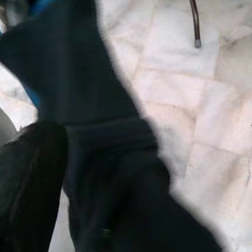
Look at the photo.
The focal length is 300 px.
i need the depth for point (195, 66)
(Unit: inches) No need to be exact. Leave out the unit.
42
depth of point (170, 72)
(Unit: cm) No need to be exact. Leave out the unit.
106
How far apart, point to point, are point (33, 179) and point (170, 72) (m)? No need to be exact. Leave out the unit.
1.03
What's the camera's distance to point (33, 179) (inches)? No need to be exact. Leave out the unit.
3
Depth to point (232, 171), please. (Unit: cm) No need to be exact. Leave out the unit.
89
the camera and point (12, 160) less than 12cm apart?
yes
